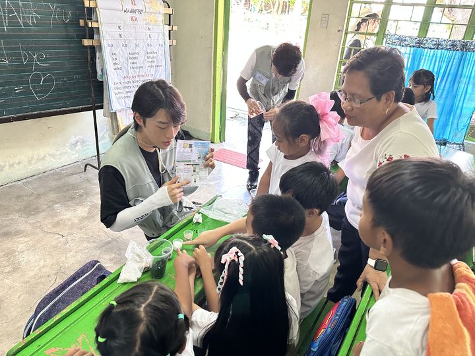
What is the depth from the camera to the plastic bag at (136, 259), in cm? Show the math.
Edges: (134, 241), (121, 283)
Actual size parallel to the image plane ≈ 19.5 cm
Size in pixels = √((134 − 121)² + (283 − 241)²) = 44 px
Focal length ≈ 300 px
Depth = focal length × actual size / size in pixels = 300 × 19.5 / 44 = 133.0 cm
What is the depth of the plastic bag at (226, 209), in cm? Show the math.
Edges: (200, 208), (245, 215)
Actual size parallel to the image plane ≈ 28.2 cm
Size in pixels = √((245 − 200)² + (215 − 208)²) = 46 px
Depth = focal length × actual size / size in pixels = 300 × 28.2 / 46 = 183.9 cm
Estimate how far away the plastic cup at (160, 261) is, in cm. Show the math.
Edges: (154, 238), (160, 278)
Actual size parallel to the image plane ≈ 18.4 cm
Size in pixels = √((160 − 154)² + (278 − 238)²) = 40 px
Depth = focal length × actual size / size in pixels = 300 × 18.4 / 40 = 138.0 cm
